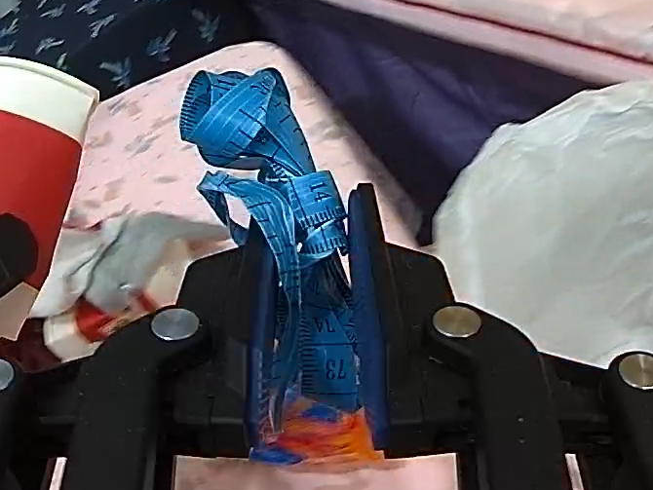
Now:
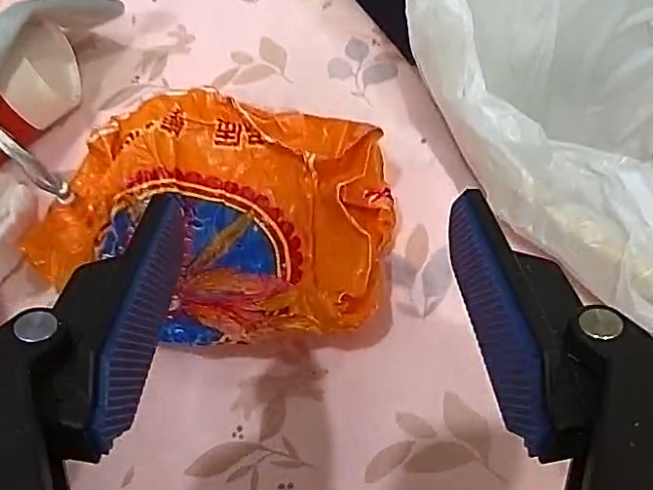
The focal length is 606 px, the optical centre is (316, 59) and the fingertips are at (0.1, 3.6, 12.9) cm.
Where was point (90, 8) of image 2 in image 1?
[211, 231]
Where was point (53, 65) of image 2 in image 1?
[180, 267]
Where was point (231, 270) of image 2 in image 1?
[310, 419]
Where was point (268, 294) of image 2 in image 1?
[335, 434]
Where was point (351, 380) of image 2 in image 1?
[385, 488]
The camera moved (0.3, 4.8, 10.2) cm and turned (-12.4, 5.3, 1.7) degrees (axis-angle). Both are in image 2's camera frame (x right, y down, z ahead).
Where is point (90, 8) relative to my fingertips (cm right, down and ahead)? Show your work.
Same point in image 1: (211, 231)
Lens distortion: too large to triangulate
Depth: about 22.9 cm
Right of the camera: about -9.0 cm
Down from the camera: about -2.0 cm
From the fingertips = (right, down, depth) - fingertips = (-9.0, -2.0, 22.9) - (0.1, 3.6, 12.9) = (-9.1, -5.6, 10.0) cm
If I closed now, would that point be between the fingertips? no
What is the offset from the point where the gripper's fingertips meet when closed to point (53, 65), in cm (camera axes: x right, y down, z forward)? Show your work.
Same point in image 1: (180, 267)
Lens distortion: too large to triangulate
Depth: about 23.6 cm
Right of the camera: about -11.0 cm
Down from the camera: about 0.3 cm
From the fingertips = (right, down, depth) - fingertips = (-11.0, 0.3, 23.6) - (0.1, 3.6, 12.9) = (-11.1, -3.3, 10.7) cm
If I closed now, would that point be between the fingertips? no
